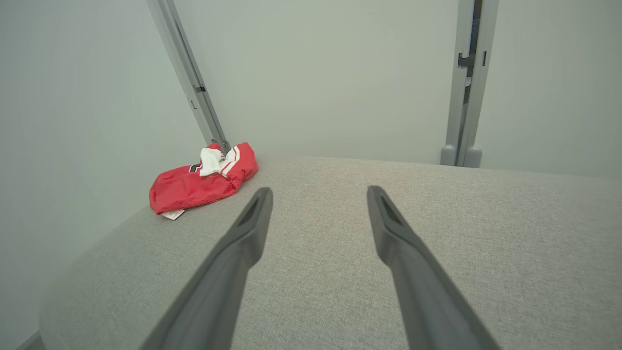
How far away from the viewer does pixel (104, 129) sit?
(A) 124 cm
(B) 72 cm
(B) 72 cm
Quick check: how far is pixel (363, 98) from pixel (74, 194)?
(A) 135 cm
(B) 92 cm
(B) 92 cm
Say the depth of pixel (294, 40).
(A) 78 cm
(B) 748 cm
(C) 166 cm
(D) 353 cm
(A) 78 cm
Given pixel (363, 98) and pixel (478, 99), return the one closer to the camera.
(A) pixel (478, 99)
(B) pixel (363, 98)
(A) pixel (478, 99)
